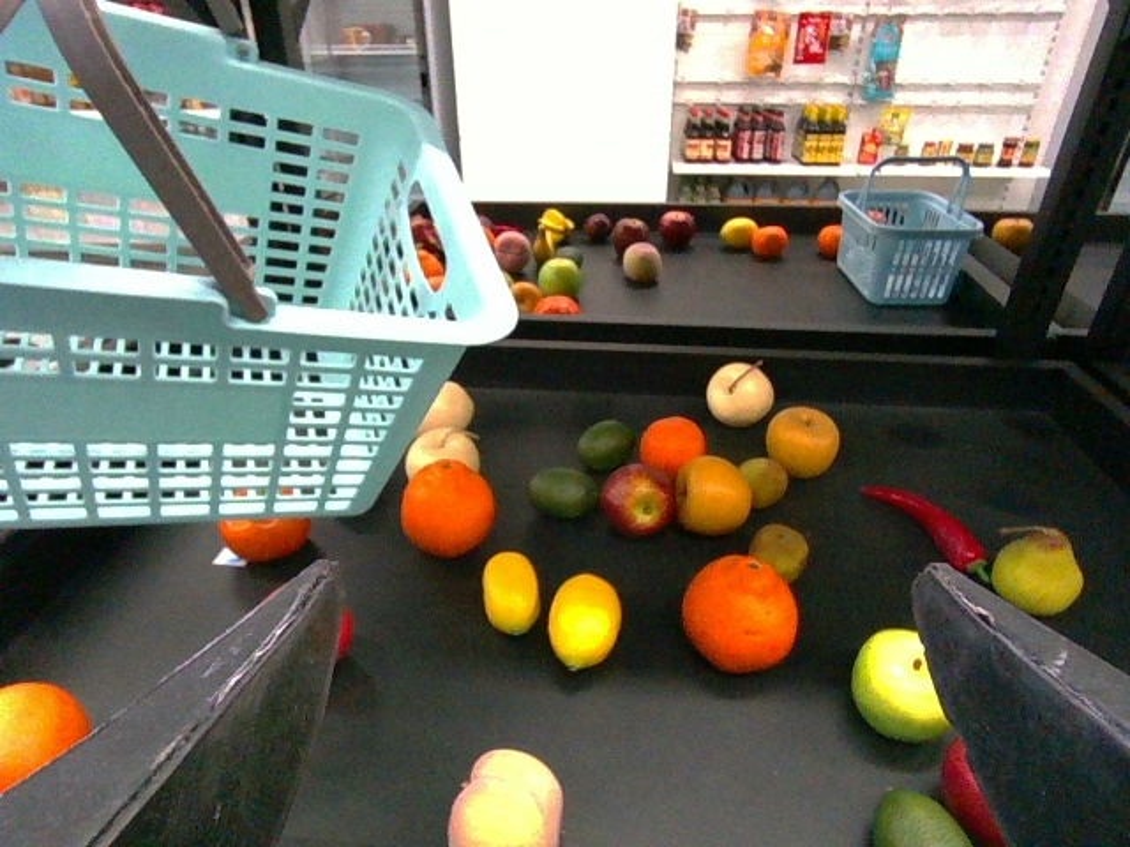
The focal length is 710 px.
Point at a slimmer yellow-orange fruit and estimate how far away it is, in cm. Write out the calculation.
Pixel: (509, 593)
Edge pixels: (511, 551), (511, 634)
Size in the image = 634 − 551 = 83 px
True size ≈ 7.8 cm
Depth = focal length × true size ÷ size in the image = 710 × 7.8 ÷ 83 = 66.7 cm
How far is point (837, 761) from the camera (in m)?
0.544
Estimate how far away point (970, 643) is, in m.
0.088
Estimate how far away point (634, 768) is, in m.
0.542
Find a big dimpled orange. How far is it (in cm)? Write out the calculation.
Pixel: (742, 613)
Edge pixels: (698, 572), (785, 659)
Size in the image = √((785 − 698)² + (659 − 572)²) = 123 px
True size ≈ 10.2 cm
Depth = focal length × true size ÷ size in the image = 710 × 10.2 ÷ 123 = 58.9 cm
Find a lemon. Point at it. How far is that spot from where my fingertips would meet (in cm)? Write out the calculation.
Where the fingertips would meet: at (620, 589), depth ≈ 10.0 cm
Lemon: at (587, 620), depth ≈ 61.0 cm
Ahead = object depth − fingertip depth = 61.0 − 10.0 = 51.0 cm
Right of the fingertips ≈ 1.1 cm
Down from the fingertips ≈ 14.1 cm
Total distance = √(ahead² + right² + down²) = √(51.0² + 1.1² + 14.1²) = 52.9 cm
